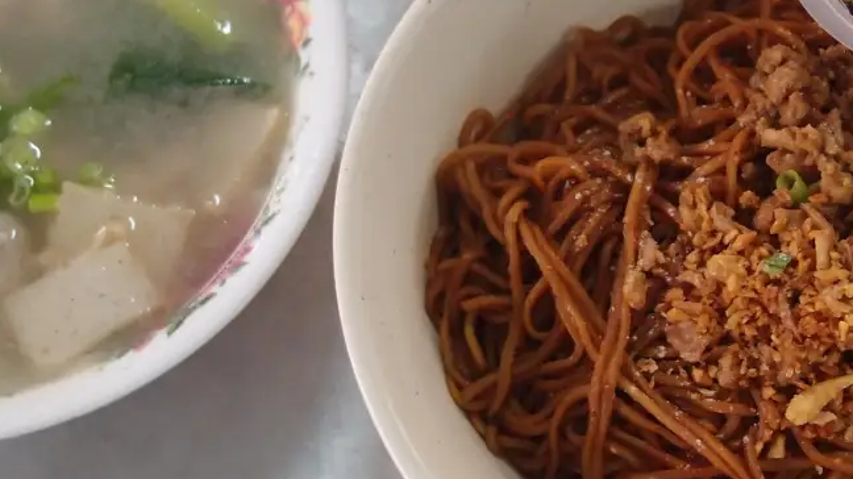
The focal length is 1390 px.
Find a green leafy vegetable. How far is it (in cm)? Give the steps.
Location: (169, 75)
Edge pixels: (108, 71), (265, 83)
Size in pixels = √((265 − 108)² + (83 − 71)²) = 157 px
Physical size ≈ 3.8 cm
Depth = focal length × physical size / size in pixels = 1390 × 3.8 / 157 = 33.6 cm
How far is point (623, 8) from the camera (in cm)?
33.2
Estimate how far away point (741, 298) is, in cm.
27.7
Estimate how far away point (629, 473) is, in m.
0.293
